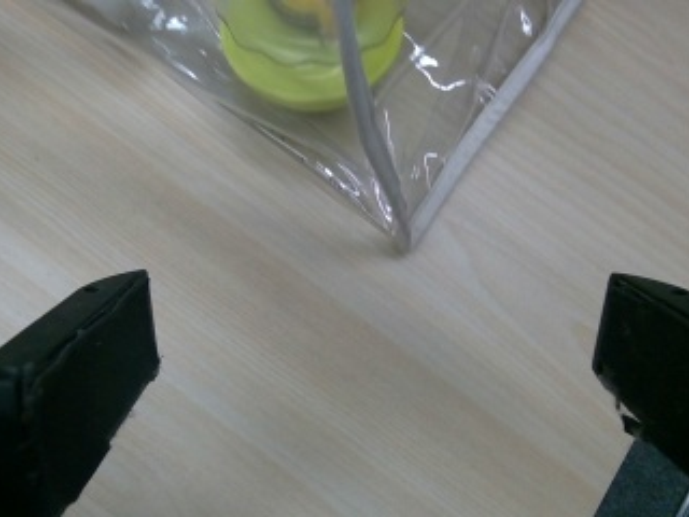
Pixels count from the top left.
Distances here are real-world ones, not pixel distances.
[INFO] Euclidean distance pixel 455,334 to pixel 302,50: 0.157m
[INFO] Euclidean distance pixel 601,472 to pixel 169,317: 0.232m
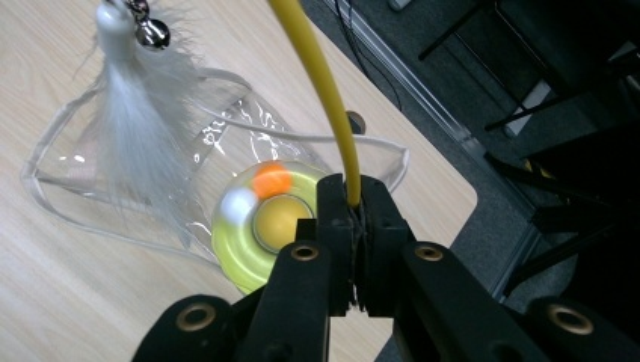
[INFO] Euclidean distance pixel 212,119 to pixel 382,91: 0.973m
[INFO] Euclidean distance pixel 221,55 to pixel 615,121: 2.048m
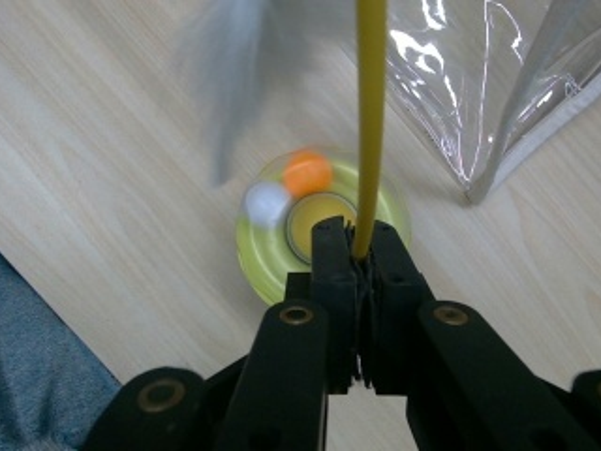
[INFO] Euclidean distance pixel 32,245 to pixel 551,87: 0.335m
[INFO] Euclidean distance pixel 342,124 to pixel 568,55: 0.158m
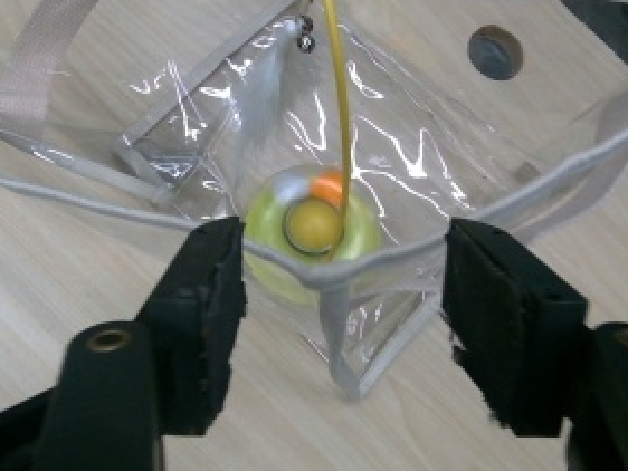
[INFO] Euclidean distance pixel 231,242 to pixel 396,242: 0.283m
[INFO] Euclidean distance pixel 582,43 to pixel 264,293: 0.348m
